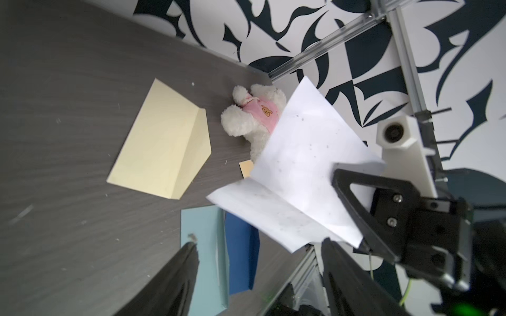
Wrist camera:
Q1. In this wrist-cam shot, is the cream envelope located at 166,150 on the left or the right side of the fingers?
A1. left

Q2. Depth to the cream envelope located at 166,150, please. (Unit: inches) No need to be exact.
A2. The cream envelope located at 166,150 sits about 15 inches away.

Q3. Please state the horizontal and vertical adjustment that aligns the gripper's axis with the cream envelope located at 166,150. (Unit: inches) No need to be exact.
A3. To line the gripper up with the cream envelope located at 166,150 in its own frame, it should move 8 inches left and 3 inches down.

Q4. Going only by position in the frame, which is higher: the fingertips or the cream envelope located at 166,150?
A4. In the frame, the cream envelope located at 166,150 appears higher than the fingertips.

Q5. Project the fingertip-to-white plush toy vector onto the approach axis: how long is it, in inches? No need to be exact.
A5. I'd say 16 inches.

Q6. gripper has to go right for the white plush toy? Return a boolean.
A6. false

